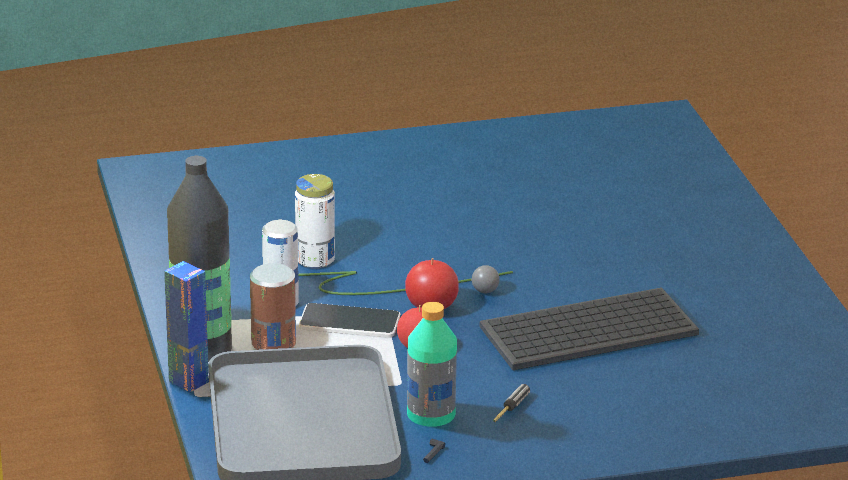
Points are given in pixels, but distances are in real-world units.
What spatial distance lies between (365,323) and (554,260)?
14.23 inches

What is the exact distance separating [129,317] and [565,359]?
166.9cm

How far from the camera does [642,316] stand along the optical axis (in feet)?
12.976

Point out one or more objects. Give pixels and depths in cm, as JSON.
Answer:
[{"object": "tray", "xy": [303, 414], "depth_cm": 373.4}, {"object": "jar", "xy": [315, 220], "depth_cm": 405.6}]

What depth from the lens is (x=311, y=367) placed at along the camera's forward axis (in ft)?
12.610

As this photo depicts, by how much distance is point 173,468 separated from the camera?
15.954 ft

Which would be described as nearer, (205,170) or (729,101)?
(205,170)

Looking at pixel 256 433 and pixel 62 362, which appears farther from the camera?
pixel 62 362

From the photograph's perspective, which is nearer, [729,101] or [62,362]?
[62,362]

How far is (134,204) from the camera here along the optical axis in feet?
14.041

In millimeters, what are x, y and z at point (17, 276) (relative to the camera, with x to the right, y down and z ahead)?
(-844, 76, 5473)

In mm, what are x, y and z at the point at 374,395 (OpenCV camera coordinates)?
(-71, 223, 3780)

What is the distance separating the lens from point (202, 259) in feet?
12.377

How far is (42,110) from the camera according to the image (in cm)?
615.0

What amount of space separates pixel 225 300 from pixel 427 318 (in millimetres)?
342

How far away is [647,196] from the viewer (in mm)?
4325

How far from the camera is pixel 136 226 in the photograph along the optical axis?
13.830ft

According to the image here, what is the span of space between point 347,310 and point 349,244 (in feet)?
0.719
